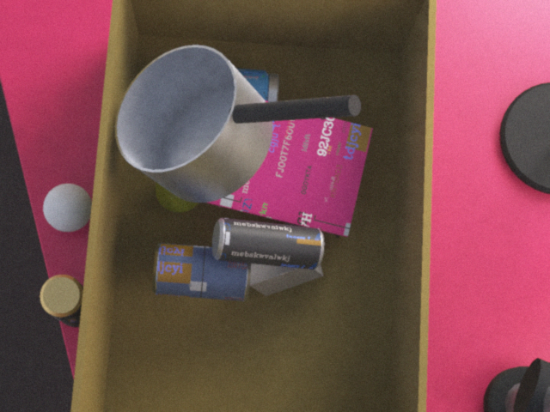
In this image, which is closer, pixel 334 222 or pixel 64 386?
pixel 334 222

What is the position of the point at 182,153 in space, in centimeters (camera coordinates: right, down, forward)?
(-11.7, -6.7, 129.0)

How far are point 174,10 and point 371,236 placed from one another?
0.41 m

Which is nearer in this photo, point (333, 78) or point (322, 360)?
point (322, 360)

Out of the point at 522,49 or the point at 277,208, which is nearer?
the point at 277,208

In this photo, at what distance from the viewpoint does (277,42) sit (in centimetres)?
146.5

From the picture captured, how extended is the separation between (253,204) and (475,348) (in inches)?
14.56

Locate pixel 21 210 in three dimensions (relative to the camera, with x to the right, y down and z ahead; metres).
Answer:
(-0.520, 0.010, 2.081)

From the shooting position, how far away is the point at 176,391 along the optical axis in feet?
4.46

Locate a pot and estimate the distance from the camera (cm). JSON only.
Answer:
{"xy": [193, 116], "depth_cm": 130.7}

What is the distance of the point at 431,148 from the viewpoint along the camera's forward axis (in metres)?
1.22

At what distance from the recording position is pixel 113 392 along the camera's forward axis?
135.6 centimetres

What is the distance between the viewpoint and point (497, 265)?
4.656ft

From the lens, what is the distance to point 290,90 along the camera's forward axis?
1.46m

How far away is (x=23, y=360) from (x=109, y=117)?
94.2 centimetres

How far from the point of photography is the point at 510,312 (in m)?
1.41

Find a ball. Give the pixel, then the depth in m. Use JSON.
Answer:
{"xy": [67, 207], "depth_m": 1.346}

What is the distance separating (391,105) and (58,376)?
944 millimetres

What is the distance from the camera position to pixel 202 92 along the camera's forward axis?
1.31 meters
